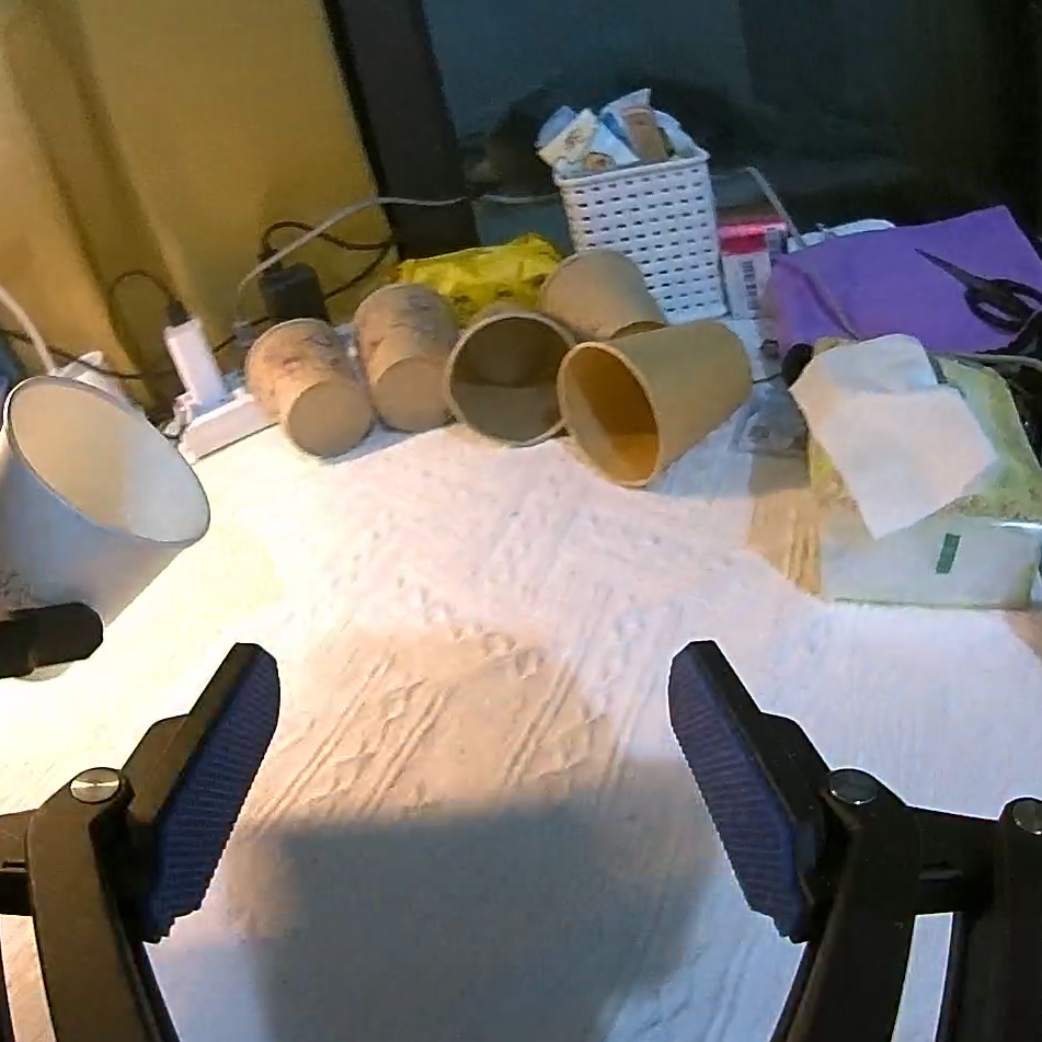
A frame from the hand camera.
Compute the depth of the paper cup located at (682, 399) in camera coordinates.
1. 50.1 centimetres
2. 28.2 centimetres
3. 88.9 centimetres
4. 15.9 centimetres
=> 2. 28.2 centimetres
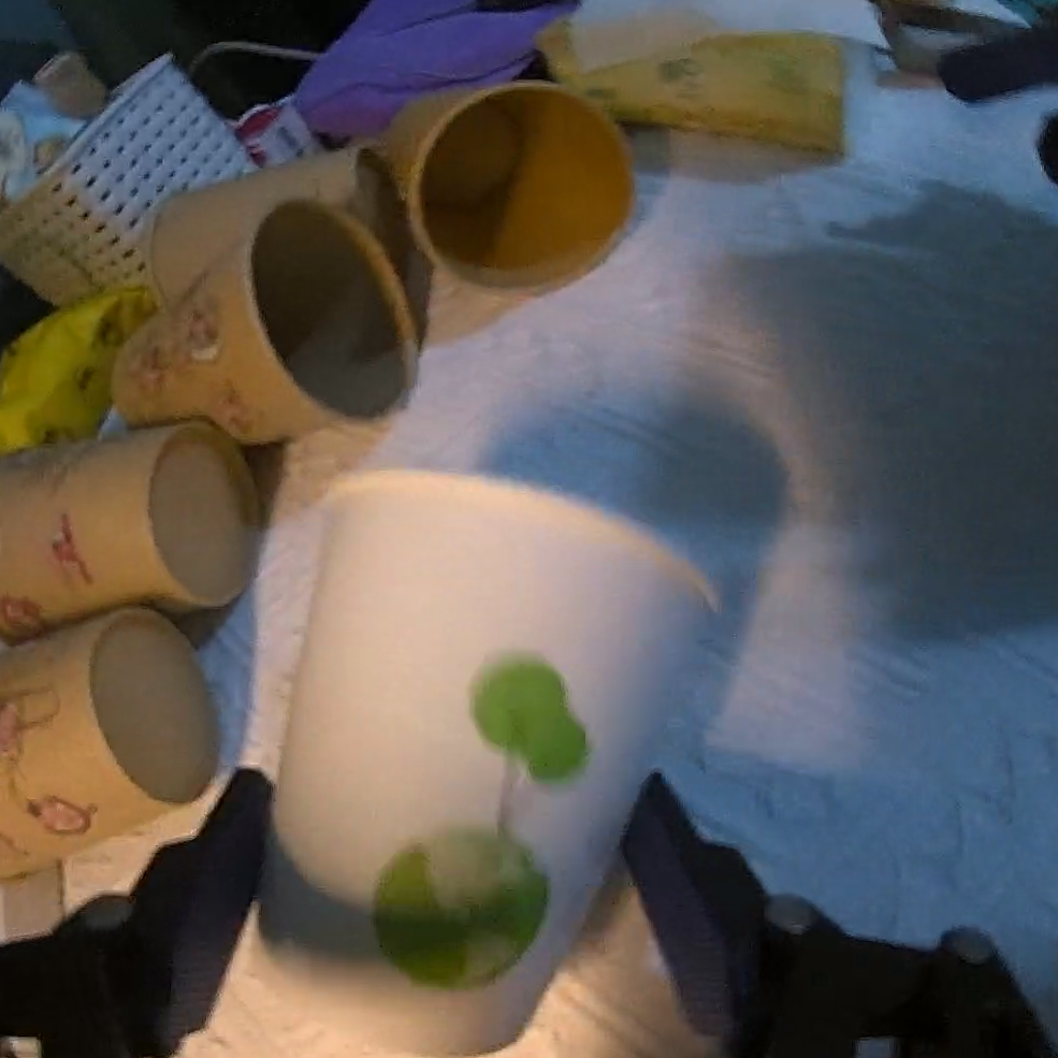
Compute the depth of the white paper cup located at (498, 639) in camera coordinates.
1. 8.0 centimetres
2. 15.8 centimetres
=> 1. 8.0 centimetres
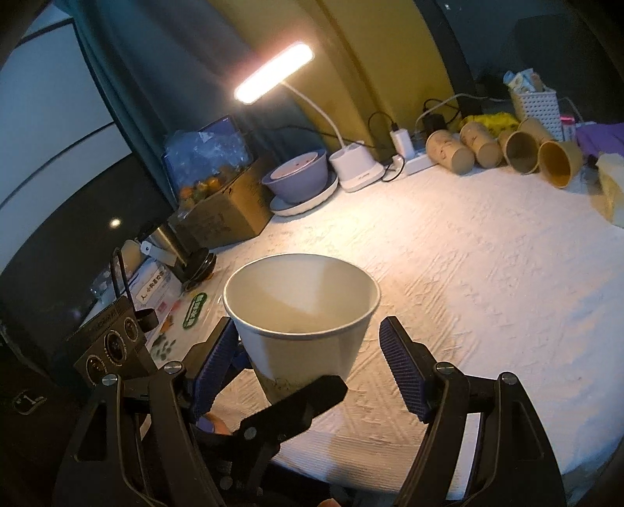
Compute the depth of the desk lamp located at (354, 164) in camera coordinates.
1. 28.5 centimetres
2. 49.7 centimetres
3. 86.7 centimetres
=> 2. 49.7 centimetres
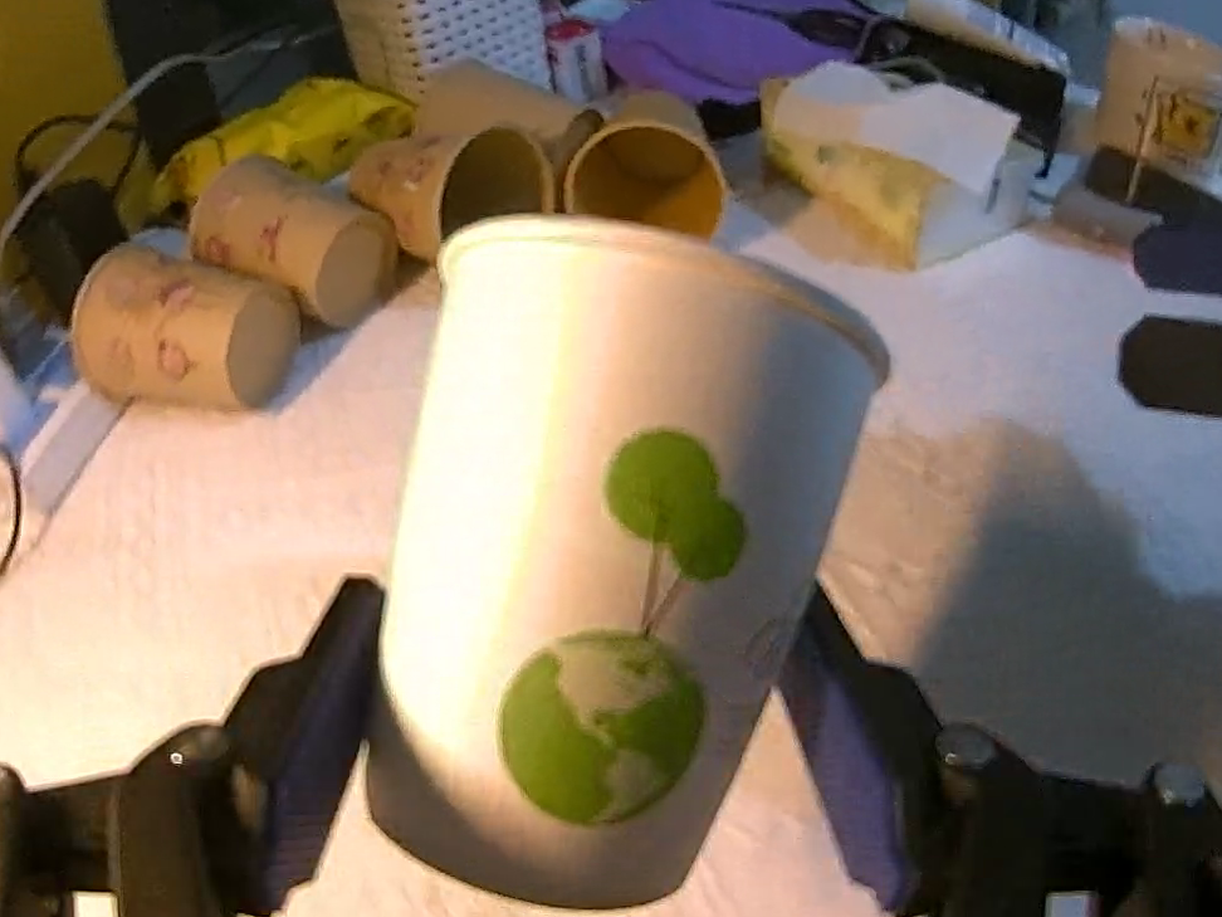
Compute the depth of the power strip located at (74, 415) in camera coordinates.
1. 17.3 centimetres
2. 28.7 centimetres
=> 2. 28.7 centimetres
